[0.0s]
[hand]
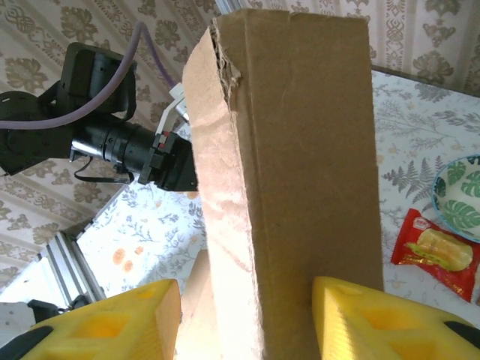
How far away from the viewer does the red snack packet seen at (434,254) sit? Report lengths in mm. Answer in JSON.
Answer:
{"result_mm": 378}
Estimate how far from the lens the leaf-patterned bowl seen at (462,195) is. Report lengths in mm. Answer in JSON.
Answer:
{"result_mm": 407}
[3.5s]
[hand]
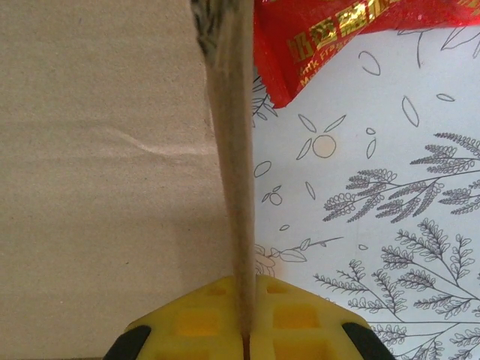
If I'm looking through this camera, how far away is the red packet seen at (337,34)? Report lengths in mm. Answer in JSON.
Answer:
{"result_mm": 88}
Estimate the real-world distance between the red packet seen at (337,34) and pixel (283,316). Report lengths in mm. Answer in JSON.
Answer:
{"result_mm": 81}
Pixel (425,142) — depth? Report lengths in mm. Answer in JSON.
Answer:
{"result_mm": 115}
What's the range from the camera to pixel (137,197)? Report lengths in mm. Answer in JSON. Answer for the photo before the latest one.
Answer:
{"result_mm": 696}
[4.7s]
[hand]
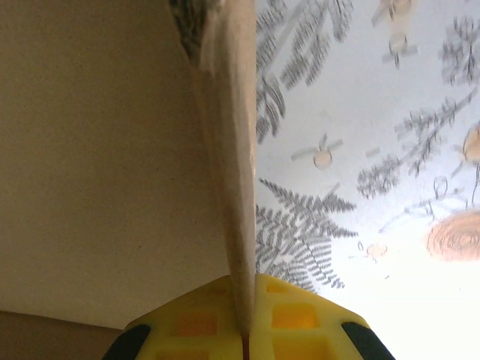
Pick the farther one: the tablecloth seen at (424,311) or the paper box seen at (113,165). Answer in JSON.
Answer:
{"result": "tablecloth"}
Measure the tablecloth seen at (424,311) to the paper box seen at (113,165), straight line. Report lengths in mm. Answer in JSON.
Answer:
{"result_mm": 205}
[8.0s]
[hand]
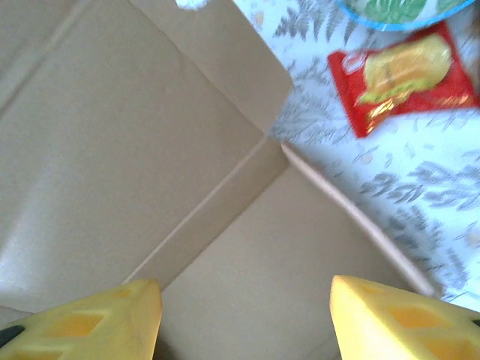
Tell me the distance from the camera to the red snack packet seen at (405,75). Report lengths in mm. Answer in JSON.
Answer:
{"result_mm": 232}
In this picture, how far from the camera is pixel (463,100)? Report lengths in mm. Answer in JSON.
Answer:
{"result_mm": 220}
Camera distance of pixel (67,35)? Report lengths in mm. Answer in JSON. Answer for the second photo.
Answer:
{"result_mm": 103}
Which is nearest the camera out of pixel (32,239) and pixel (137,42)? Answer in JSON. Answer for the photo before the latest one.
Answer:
{"result": "pixel (137,42)"}
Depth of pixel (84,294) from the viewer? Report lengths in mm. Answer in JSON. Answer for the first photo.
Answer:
{"result_mm": 613}
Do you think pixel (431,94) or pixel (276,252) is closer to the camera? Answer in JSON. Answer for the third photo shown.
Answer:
{"result": "pixel (431,94)"}
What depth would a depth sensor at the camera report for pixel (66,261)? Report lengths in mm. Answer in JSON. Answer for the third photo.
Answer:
{"result_mm": 162}
